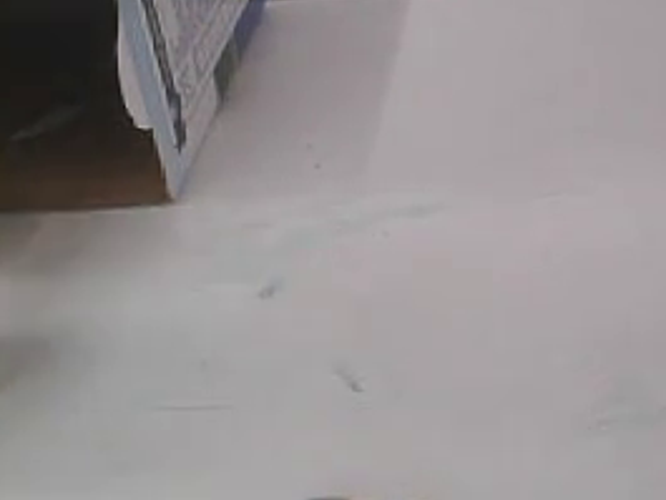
**Question:** In the actual world, the surface at (466, 383) is how far from the surface at (214, 84) (centimeters)? Spell it out.
**Answer:** twenty-two centimetres

**Question:** Could you estimate how far the surface at (436, 453) is from the camera (centimeters)? Spell it out.
**Answer:** thirty-six centimetres

**Question:** Tell me which of the surface at (335, 43) and the surface at (119, 476) is more distant from the lens.
**Answer:** the surface at (335, 43)

**Question:** Depth estimate for the surface at (179, 337), please. I need it in centimeters. Spell it out.
**Answer:** forty-three centimetres

